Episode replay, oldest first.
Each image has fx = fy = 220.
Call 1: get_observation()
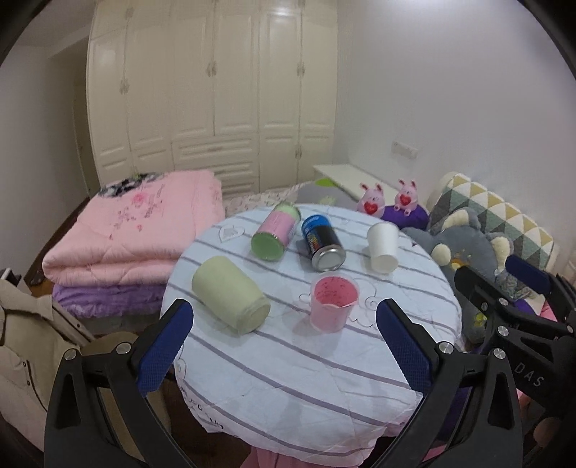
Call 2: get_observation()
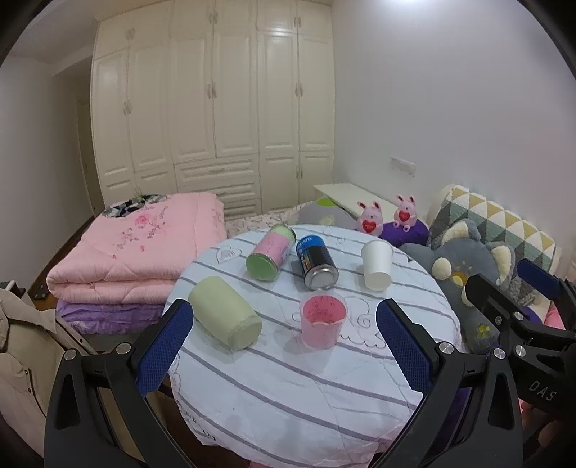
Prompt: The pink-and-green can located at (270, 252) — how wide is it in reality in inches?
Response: roughly 2.4 inches

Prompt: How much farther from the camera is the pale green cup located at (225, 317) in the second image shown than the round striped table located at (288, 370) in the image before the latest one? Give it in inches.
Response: 1.5 inches

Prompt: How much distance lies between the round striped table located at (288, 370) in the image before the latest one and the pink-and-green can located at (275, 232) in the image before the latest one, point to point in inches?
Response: roughly 9.5 inches

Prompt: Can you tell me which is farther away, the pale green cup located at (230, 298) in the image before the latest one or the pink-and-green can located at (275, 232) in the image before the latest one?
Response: the pink-and-green can

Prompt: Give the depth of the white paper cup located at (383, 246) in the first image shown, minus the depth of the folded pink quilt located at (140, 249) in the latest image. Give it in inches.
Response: -17.5 inches

